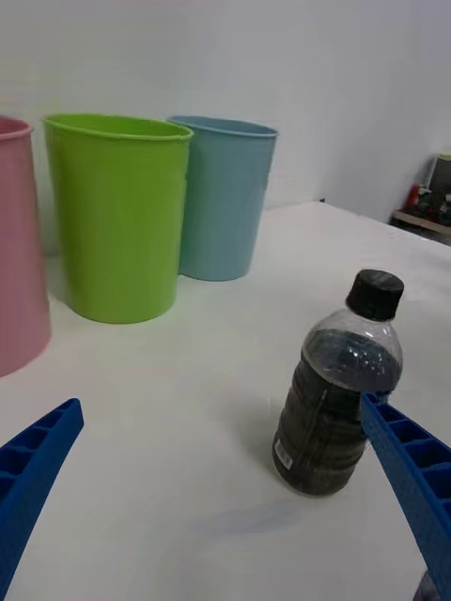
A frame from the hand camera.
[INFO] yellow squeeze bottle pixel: yellow squeeze bottle not visible
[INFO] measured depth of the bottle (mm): 241
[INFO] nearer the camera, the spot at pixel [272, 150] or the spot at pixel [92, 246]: spot at pixel [92, 246]
